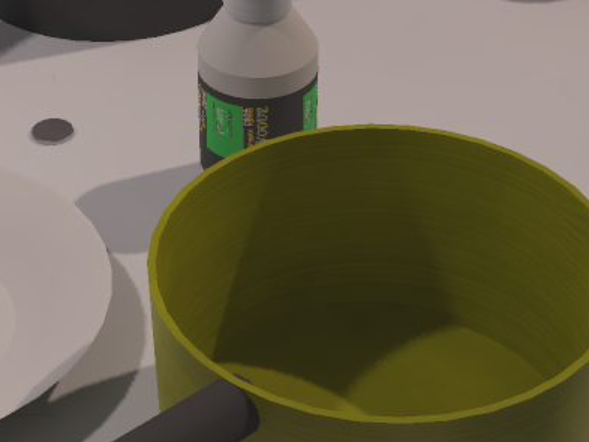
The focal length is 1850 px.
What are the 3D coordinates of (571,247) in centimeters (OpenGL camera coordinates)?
(10.5, -1.0, -70.8)

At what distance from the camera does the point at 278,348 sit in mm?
763

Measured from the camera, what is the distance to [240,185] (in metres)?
0.722

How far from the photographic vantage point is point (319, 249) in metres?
0.761

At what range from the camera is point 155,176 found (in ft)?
2.837

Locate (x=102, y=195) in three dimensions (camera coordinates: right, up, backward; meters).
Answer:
(-0.088, 0.012, -0.852)

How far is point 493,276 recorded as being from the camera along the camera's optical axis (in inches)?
29.61

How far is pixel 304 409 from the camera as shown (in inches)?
23.71

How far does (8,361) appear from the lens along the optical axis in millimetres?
751

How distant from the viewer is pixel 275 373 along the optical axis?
2.463 ft
